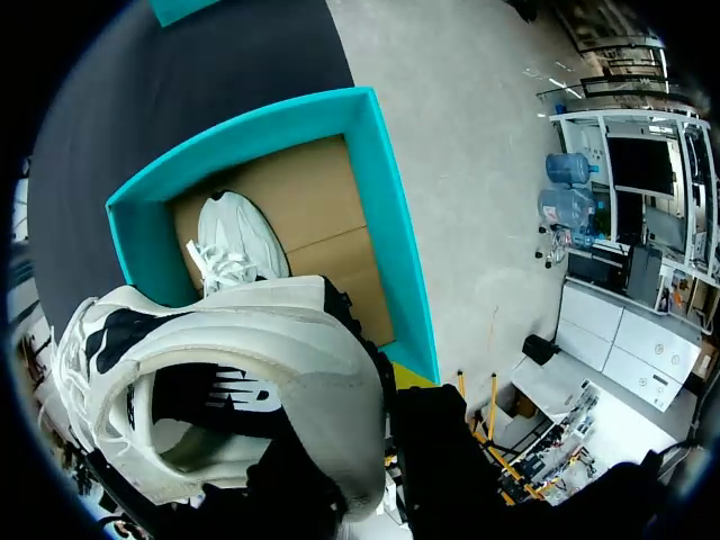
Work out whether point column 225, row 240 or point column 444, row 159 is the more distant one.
point column 444, row 159
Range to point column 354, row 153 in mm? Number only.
274
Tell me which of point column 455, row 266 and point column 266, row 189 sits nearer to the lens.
point column 266, row 189
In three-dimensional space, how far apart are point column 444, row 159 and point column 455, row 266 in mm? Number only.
637
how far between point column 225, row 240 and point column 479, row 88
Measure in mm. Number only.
1760
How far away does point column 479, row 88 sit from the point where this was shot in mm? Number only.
1107
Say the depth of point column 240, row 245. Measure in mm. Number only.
231
